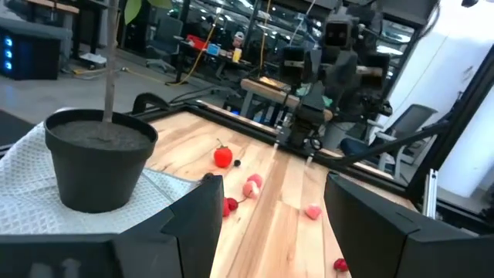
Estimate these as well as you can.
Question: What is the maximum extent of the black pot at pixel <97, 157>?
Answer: Approximately 13.7 centimetres

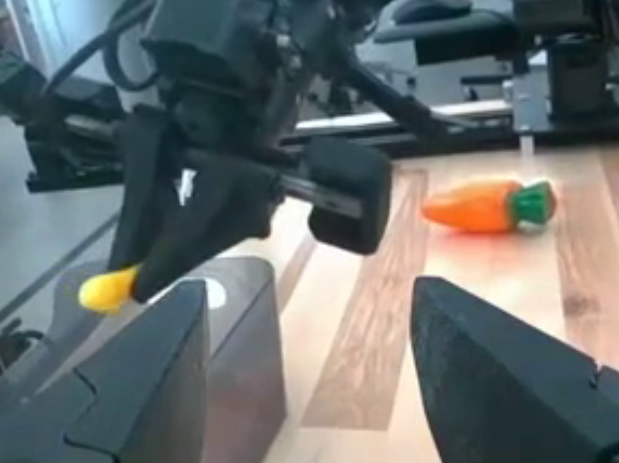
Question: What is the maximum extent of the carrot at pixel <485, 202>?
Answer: Approximately 9.3 centimetres

